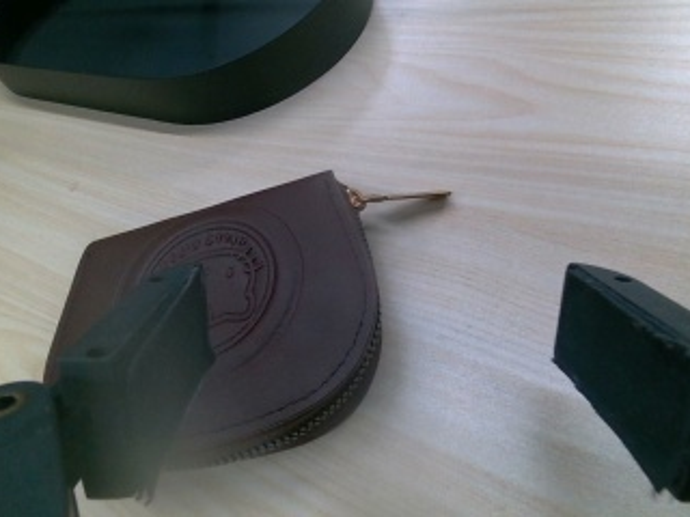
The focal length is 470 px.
### how about the pouch at (259, 300), is it farther than 6.2 cm from the camera
yes

### Which one is more in the foreground, the spot at (682, 235) or the spot at (95, 37)? Use a full sentence.
Of the spot at (682, 235) and the spot at (95, 37), nearest the camera position is the spot at (682, 235).

### Between the spot at (481, 317) and the pouch at (259, 300), what's the distance? Use a full sentence.
Taking depth into account, the spot at (481, 317) and the pouch at (259, 300) are 6.9 cm apart.

### Looking at this photo, what's the depth of the spot at (570, 108)? Use a full sentence.
From the lens, the spot at (570, 108) is about 17.8 cm away.

